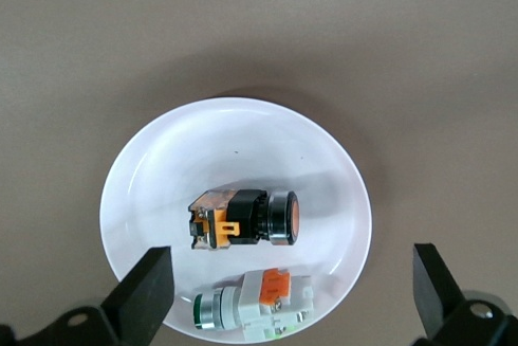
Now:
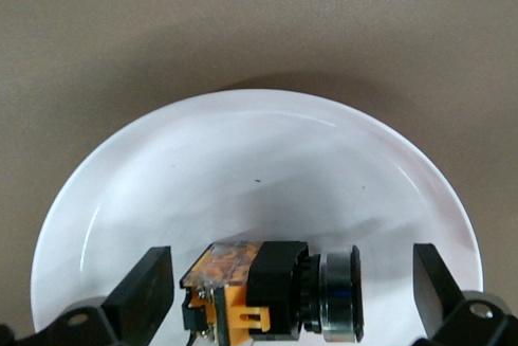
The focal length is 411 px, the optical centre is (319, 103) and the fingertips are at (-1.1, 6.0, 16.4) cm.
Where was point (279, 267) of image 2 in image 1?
[246, 201]
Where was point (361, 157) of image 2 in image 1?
[299, 138]
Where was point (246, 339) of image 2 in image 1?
[226, 241]
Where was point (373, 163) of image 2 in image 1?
[307, 142]
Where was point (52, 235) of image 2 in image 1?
[112, 181]
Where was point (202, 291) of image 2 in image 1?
[201, 213]
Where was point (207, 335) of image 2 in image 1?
[203, 239]
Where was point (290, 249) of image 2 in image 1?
[254, 193]
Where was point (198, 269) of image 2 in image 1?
[199, 202]
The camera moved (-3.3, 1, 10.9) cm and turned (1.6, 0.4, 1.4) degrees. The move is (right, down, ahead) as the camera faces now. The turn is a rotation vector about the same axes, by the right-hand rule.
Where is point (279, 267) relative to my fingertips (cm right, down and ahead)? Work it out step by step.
In image 1: (246, 201)
Lens distortion: small
Without the rotation = (246, 201) rotated by (-1.6, -0.4, -1.4) degrees = (245, 215)
Shift in y = 215 - 267 = -52 px
Pixels from centre = 215 - 103 = 112 px
Depth = (focal length × move down - pixels from centre × move ahead) / shift = (411 × 1 - 112 × 10.9) / (-52) = (411 - 1220.8) / (-52) = -809.8 / (-52) = 15.6 cm
Right of the camera = (x - centre x) × depth / focal length = (279 - 319) × 15.6 / 411 = -1.5 cm
Down from the camera = (y - centre y) × depth / focal length = (267 - 103) × 15.6 / 411 = 6.2 cm
Offset = (right, down, depth) - fingertips = (-1.5, 6.2, 15.6) - (-1.1, 6.0, 16.4) = (-0.4, 0.2, -0.8) cm
If I closed now, would that point be between the fingertips? yes
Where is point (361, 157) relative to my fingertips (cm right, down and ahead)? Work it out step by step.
In image 1: (299, 138)
Lens distortion: small
Without the rotation = (299, 138) rotated by (-1.6, -0.4, -1.4) degrees = (297, 150)
Shift in x = 297 - 361 = -64 px
Pixels from centre = 297 - 319 = -22 px
Depth = (focal length × move right - pixels from centre × move ahead) / shift = (411 × (-3.3) - (-22) × 10.9) / (-64) = (-1356.3 - (-239.8)) / (-64) = -1116.5 / (-64) = 17.4 cm
Right of the camera = (x - centre x) × depth / focal length = (361 - 319) × 17.4 / 411 = 1.8 cm
Down from the camera = (y - centre y) × depth / focal length = (157 - 103) × 17.4 / 411 = 2.3 cm
Offset = (right, down, depth) - fingertips = (1.8, 2.3, 17.4) - (-1.1, 6.0, 16.4) = (2.9, -3.7, 1.0) cm
If I closed now, would that point be between the fingertips? no
